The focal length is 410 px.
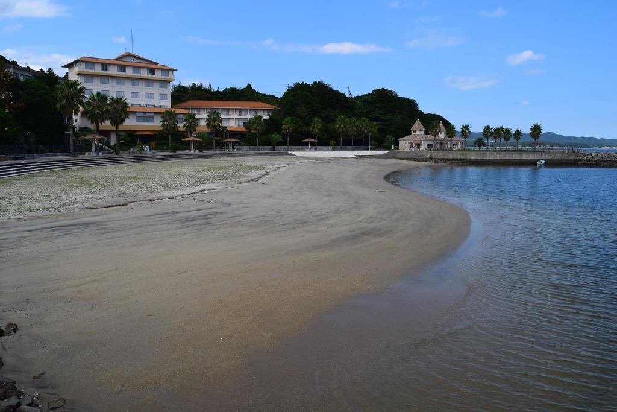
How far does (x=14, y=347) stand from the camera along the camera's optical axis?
5.49 m

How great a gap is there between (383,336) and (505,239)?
33.4 feet

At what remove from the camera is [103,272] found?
852cm

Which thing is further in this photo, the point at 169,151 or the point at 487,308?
the point at 169,151

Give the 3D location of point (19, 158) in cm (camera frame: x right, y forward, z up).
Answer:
(-2579, 3688, 425)

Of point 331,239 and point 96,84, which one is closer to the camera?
point 331,239

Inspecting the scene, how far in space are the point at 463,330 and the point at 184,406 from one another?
188 inches

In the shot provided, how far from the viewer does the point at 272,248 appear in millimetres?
11359

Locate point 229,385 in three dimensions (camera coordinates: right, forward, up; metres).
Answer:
(-0.99, 5.14, -2.23)

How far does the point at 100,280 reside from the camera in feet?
26.4

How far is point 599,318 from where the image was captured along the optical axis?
7965 mm

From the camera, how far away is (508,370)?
19.4ft

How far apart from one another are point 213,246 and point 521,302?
749cm

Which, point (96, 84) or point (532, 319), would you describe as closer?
point (532, 319)

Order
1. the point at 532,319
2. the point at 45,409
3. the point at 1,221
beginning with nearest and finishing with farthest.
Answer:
1. the point at 45,409
2. the point at 532,319
3. the point at 1,221

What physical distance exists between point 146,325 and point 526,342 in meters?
6.17

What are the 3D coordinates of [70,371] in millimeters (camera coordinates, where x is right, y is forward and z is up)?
(-2959, 5129, -2058)

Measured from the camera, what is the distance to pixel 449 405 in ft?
16.6

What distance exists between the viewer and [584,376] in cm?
588

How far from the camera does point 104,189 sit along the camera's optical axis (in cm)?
2072

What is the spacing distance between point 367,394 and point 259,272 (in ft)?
15.2

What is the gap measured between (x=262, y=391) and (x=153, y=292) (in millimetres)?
3630

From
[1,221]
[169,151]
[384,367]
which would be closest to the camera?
[384,367]
